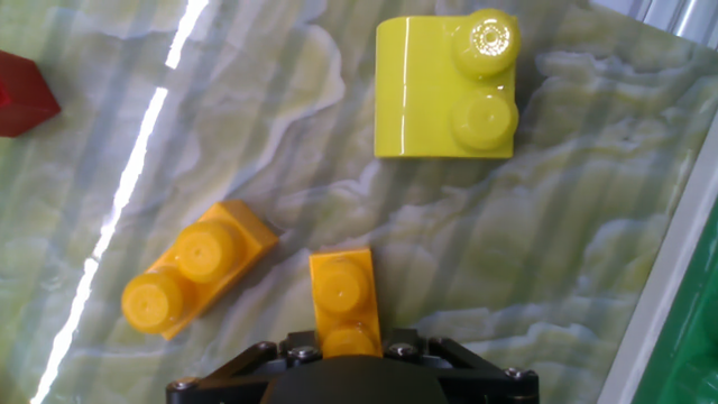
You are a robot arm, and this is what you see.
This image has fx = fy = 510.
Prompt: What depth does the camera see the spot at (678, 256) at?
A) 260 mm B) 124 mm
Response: A

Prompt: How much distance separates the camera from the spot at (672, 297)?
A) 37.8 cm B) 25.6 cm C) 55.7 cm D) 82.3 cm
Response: B

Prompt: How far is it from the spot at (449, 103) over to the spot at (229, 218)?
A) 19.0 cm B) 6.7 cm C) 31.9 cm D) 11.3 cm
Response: D

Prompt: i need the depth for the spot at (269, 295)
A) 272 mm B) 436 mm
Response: A

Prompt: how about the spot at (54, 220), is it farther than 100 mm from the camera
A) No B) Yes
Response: B

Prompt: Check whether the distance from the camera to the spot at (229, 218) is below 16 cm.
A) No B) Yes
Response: A

